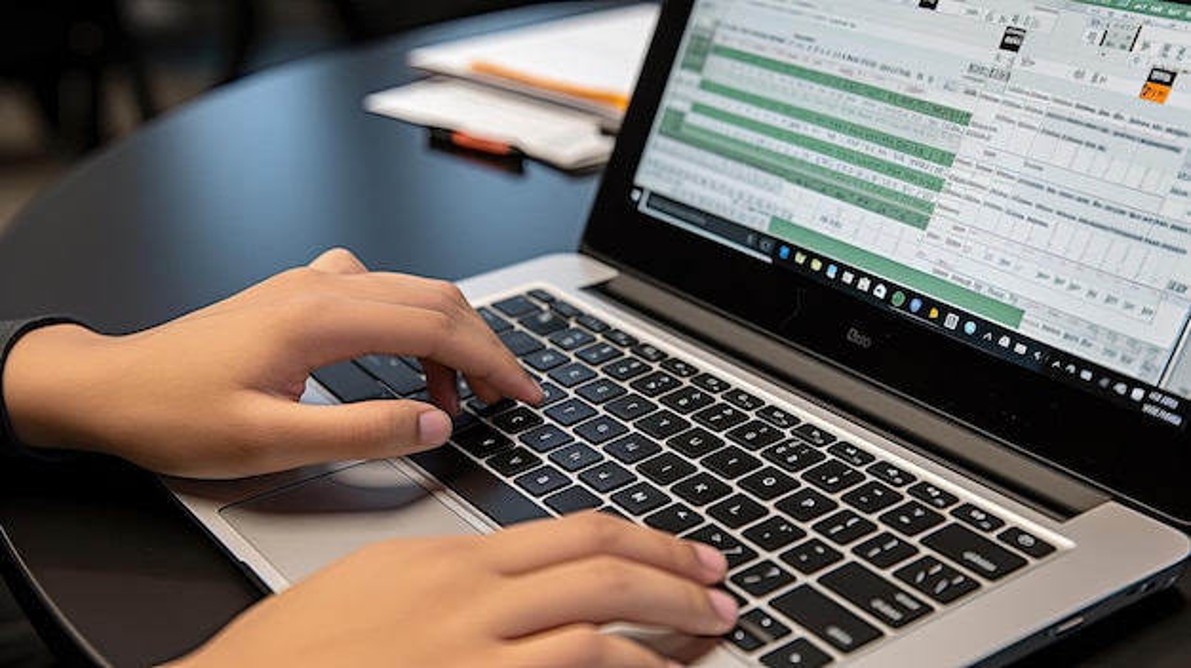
What distance separates the keyboard key at column 826, row 619 from the camera in millimetres? Roughly is fine. -> 652 mm.
the depth at the trackpad in millimetres? Roughly is fine. -> 717 mm.
Not the pixel distance, the real one: how far is the trackpad at column 339, row 516 from the keyboard key at column 826, row 619 in millimetres? Roughly is fine. -> 178 mm.
camera to the laptop hinge distance pls
(Unit: millimetres) Roughly is fine. -> 789 mm.
Taking 300 mm as the threshold, is the spot at pixel column 288, row 351 beyond it from the camera? -> Yep.
